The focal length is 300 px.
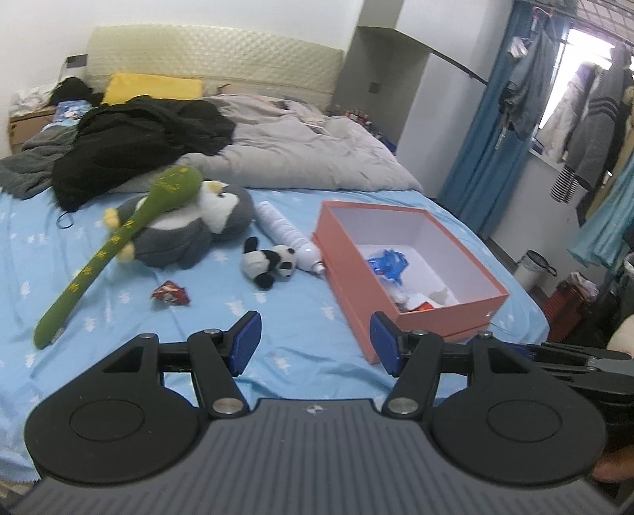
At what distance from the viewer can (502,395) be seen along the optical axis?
2.19 inches

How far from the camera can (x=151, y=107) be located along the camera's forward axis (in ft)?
2.210

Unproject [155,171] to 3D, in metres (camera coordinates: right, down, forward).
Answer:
(-0.422, -0.201, 0.678)

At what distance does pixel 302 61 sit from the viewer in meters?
1.807

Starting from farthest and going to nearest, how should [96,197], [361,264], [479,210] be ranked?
[479,210] → [96,197] → [361,264]

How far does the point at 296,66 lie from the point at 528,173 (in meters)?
2.005

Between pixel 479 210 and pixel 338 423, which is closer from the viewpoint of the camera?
pixel 338 423

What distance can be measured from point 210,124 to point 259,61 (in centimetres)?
112.7

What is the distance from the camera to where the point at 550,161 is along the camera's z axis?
5.441 ft

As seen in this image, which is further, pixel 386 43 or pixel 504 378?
pixel 386 43

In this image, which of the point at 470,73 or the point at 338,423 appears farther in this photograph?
the point at 470,73

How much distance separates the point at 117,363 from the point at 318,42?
91.64 inches

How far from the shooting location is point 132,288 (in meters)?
0.448

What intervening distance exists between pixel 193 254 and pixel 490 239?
8.350 feet

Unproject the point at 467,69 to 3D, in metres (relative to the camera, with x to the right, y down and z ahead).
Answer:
(1.186, -1.402, 1.786)

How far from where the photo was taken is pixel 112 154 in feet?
1.835

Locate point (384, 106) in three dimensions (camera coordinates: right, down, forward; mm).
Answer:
(548, -1140, 2153)

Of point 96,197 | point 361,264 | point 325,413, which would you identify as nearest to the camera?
point 325,413

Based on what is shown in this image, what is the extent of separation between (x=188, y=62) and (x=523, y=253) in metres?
2.898

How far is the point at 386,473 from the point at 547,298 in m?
2.543

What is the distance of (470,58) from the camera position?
5.652 ft

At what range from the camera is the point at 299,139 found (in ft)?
3.592

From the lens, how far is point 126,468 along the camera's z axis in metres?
0.034
